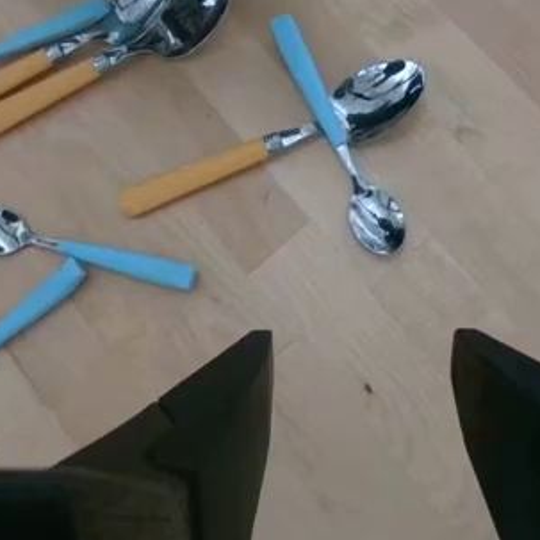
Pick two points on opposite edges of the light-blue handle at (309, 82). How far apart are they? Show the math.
Real size: about 8.7 cm
Edges: (279, 16), (338, 146)
Size in pixels = sqrt((338 - 279)^2 + (146 - 16)^2) = 143 px
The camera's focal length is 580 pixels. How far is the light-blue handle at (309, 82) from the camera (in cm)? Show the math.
Distance from the camera = focal length * real size / size in pixels = 580 * 8.7 / 143 = 35.3 cm
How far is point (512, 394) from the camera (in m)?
0.08
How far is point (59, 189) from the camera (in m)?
0.35
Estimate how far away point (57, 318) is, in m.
0.34
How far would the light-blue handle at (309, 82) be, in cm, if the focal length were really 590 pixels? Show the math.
Distance from the camera = focal length * real size / size in pixels = 590 * 8.7 / 143 = 35.9 cm
